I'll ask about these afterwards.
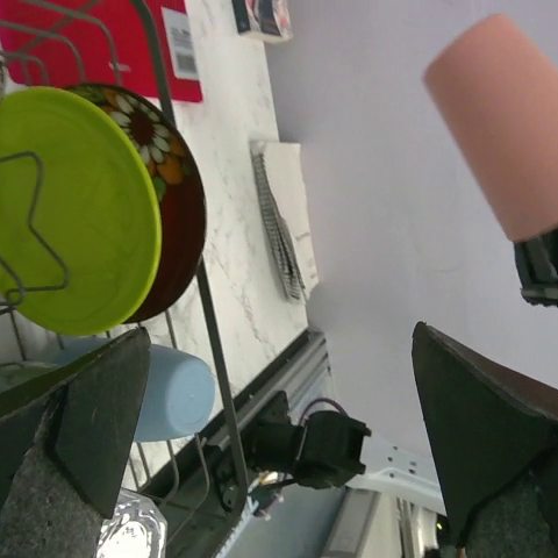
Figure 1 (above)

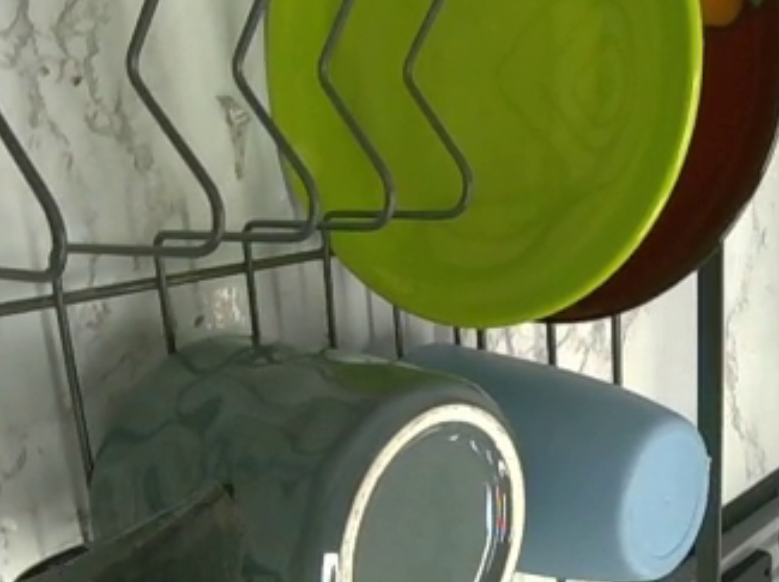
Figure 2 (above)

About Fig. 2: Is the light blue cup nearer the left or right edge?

right

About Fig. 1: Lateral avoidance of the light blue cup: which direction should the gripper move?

right

